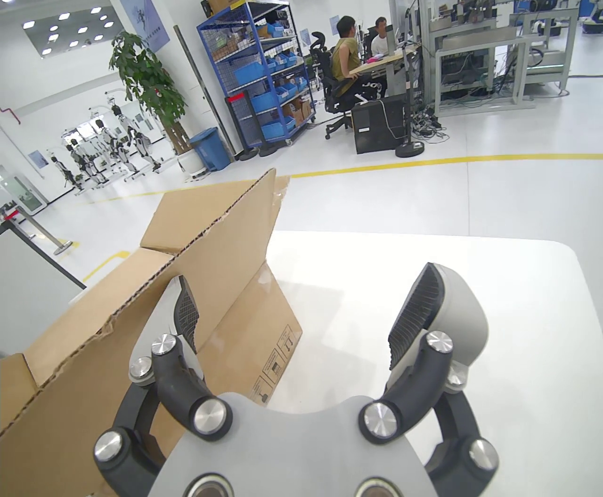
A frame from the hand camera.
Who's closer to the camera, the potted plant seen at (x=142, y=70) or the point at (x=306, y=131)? Looks like the potted plant seen at (x=142, y=70).
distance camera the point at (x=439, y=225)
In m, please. 1.30 metres or so.
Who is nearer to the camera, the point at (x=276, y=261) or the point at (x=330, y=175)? The point at (x=276, y=261) is nearer the lens.
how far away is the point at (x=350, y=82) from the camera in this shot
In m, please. About 2.64 metres from the camera.
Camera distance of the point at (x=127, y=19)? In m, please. I'd estimate 2.68 metres.
